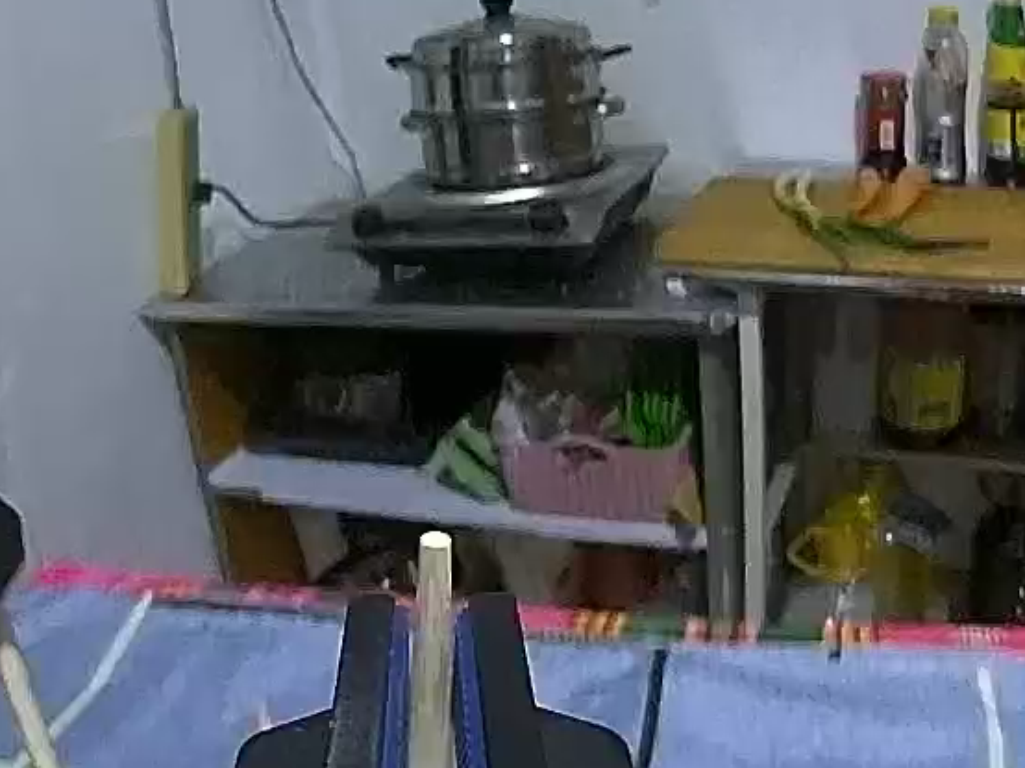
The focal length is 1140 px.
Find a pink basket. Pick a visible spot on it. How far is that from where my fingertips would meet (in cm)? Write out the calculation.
Where the fingertips would meet: at (427, 660), depth ~ 12.9 cm
Pink basket: at (554, 476), depth ~ 129.6 cm
Ahead = object depth - fingertip depth = 129.6 - 12.9 = 116.7 cm
Right of the fingertips ~ 15.4 cm
Down from the fingertips ~ 11.3 cm
Straight-line distance = sqrt(ahead**2 + right**2 + down**2) = sqrt(116.7**2 + 15.4**2 + 11.3**2) = 118.3 cm
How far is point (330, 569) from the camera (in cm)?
168.9
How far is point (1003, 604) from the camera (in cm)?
141.1
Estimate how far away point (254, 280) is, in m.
1.446
